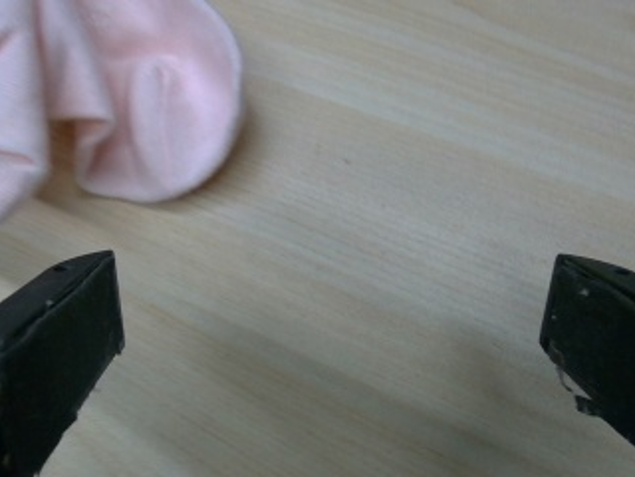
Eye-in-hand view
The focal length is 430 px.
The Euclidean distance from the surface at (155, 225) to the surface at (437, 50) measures 109 millimeters.
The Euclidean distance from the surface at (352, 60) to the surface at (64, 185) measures 105 millimeters.
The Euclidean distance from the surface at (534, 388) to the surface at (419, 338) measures 31 millimeters.
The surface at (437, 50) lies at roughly 147 millimeters from the camera.
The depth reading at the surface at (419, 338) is 119 millimeters.
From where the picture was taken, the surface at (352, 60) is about 147 millimeters away.
